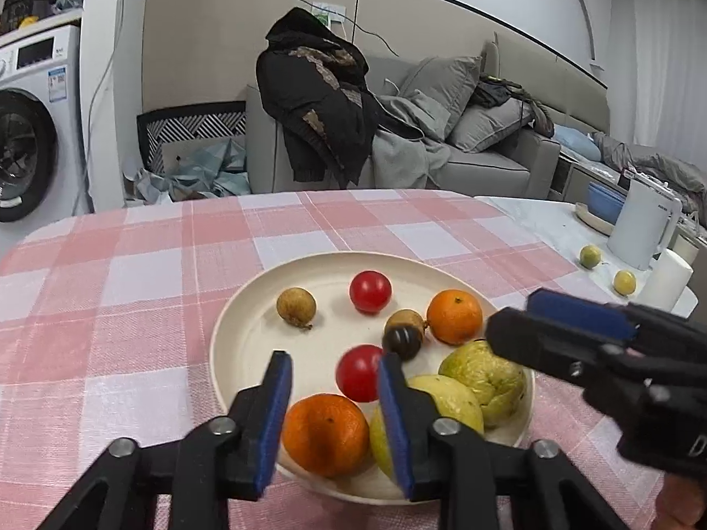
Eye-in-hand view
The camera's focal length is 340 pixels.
Q: Please work out how wide the red tomato at (369, 288) is.
A: 3.0 cm.
Q: How much distance separates the camera from the plate at (250, 328)?
A: 21.1 cm.
Q: What distance is the red tomato at (369, 288) from the camera at?
A: 23.3 cm.
